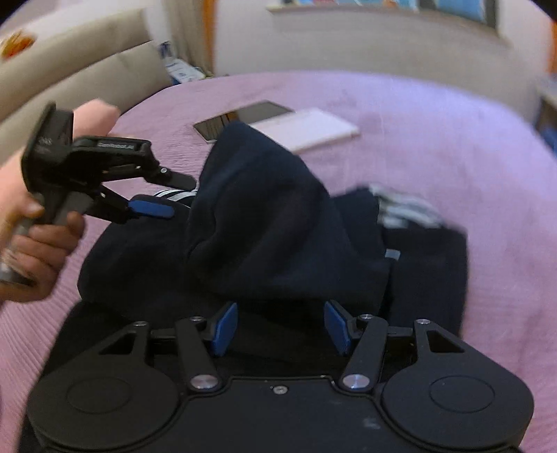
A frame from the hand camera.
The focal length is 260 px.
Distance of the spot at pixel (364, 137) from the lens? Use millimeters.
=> The camera's distance to the spot at pixel (364, 137) comes out to 460 millimeters.
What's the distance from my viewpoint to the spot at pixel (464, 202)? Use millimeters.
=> The spot at pixel (464, 202) sits 310 millimeters from the camera.
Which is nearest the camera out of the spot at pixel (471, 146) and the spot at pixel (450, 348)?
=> Looking at the spot at pixel (471, 146) and the spot at pixel (450, 348), what sits nearer the lens is the spot at pixel (450, 348).
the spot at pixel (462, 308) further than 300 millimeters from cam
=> No
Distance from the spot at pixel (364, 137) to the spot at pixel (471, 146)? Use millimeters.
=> The spot at pixel (364, 137) lies at a distance from the spot at pixel (471, 146) of about 253 millimeters.
